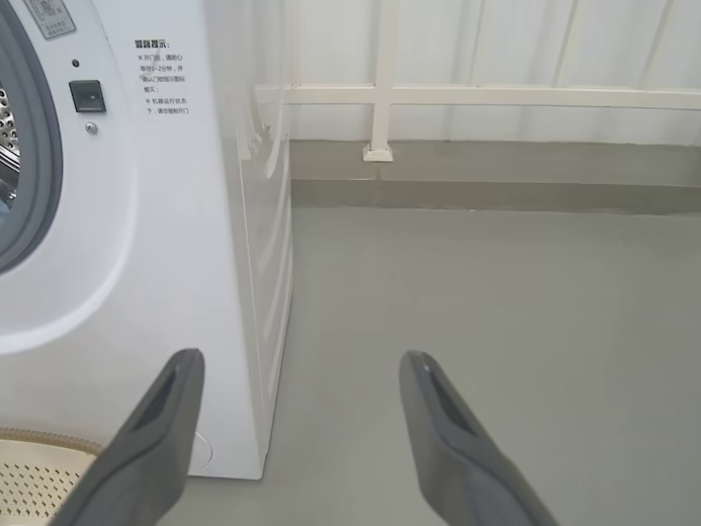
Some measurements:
How much distance separates the camera from the surface at (605,491)? A rough figure will do. Write numbers in words. Twenty-four inches
How much distance separates the camera from the surface at (297,453)? A rough figure will do. Write numbers in words. Twenty-five inches
How much distance separates the camera from the surface at (309,1)? A rough figure will do. Write numbers in words. Forty-seven inches
How much distance separates the camera from the surface at (22,336)? A rough figure will do. Write numbers in words. Eighteen inches
How much distance separates the camera from the surface at (694,74)? A rough figure will do. Write numbers in words. Fifty-one inches
How much distance separates the camera from the surface at (374,358)? A rough figure will do. Write numbers in words. Thirty-two inches
